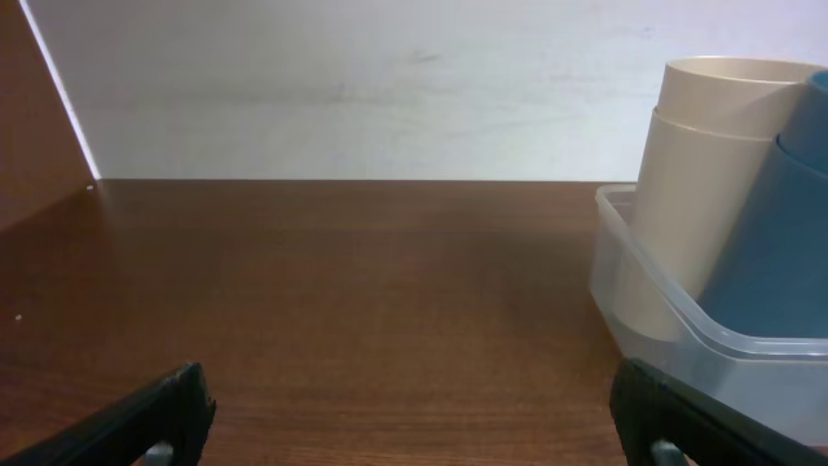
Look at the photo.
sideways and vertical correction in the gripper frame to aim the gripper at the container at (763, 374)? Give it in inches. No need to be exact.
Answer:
Right 7 in, down 3 in.
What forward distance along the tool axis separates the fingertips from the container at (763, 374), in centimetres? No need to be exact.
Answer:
Roughly 9 cm.
